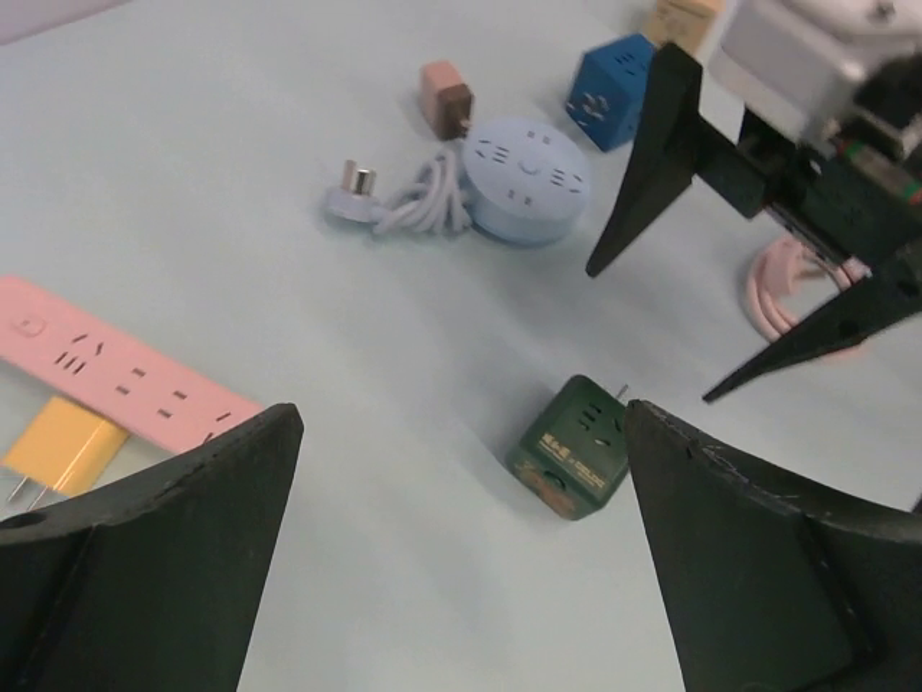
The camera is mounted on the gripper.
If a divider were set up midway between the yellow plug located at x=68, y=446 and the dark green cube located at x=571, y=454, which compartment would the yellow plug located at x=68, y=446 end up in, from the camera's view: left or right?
Left

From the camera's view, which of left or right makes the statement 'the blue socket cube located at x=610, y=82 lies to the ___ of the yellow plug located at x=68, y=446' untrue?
Left

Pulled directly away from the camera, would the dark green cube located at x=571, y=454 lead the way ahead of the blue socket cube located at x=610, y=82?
No

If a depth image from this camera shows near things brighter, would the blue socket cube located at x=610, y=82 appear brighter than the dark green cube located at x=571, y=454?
No

